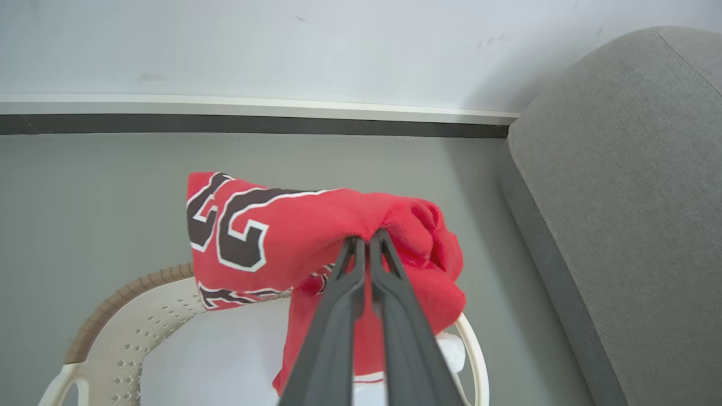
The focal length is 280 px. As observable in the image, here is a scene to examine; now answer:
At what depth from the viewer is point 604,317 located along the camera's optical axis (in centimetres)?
32.3

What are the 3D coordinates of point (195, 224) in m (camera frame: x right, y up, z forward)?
(-0.091, -0.005, 0.149)

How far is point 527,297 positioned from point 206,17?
0.619 m

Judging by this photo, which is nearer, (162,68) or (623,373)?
(623,373)

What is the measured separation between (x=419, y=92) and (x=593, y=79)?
0.826ft

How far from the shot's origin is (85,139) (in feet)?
1.295

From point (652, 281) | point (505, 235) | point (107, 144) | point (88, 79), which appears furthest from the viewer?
point (505, 235)

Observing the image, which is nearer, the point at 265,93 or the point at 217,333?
the point at 217,333

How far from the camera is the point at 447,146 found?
0.589 meters

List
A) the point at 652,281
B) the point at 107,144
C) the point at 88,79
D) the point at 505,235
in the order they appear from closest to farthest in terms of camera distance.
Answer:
the point at 652,281 → the point at 88,79 → the point at 107,144 → the point at 505,235

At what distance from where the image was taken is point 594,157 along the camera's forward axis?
32.4cm

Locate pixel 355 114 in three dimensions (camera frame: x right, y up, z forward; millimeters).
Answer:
(-11, 180, 487)

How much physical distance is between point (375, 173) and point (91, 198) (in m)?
0.426

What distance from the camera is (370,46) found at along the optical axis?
1.295 feet

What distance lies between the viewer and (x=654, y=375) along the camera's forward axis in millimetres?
274

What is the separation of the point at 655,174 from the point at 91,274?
25.45 inches

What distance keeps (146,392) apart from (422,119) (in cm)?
55.1

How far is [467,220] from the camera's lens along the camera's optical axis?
512 millimetres

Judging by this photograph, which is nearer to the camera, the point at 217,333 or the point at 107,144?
the point at 217,333

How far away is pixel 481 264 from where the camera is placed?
47.6cm

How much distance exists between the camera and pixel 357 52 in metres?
0.400

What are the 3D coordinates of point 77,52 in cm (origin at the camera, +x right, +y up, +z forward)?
(-34.5, 19.9, 31.1)

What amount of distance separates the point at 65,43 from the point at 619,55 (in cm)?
65.3
